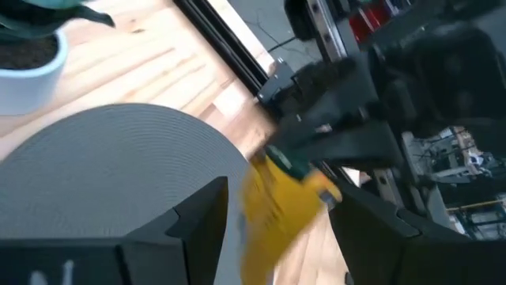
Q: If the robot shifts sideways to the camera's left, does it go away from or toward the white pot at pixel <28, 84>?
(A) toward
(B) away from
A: (A) toward
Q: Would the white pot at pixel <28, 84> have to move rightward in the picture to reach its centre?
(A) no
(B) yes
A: (B) yes
